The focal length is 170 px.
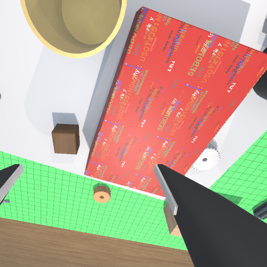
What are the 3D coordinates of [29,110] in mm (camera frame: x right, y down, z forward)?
(-150, -33, 227)

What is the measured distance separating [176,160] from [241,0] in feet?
0.576

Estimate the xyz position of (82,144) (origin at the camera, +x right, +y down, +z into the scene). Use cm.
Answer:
(-8.2, 1.8, 26.5)

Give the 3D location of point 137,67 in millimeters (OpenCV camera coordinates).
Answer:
(2, -60, 160)

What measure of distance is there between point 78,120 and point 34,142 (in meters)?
0.085

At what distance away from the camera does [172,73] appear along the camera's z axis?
6.57 inches

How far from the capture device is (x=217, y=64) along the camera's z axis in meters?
0.167

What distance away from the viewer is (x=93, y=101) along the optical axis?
0.756ft

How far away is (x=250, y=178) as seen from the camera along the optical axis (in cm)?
32.8

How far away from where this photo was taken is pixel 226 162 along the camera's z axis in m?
0.305

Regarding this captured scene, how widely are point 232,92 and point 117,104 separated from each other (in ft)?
0.354

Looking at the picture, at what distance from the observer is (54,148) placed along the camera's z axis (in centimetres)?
23.1

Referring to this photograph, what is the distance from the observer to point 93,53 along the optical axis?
0.391 ft

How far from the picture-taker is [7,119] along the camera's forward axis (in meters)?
0.231

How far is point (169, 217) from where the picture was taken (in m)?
0.330
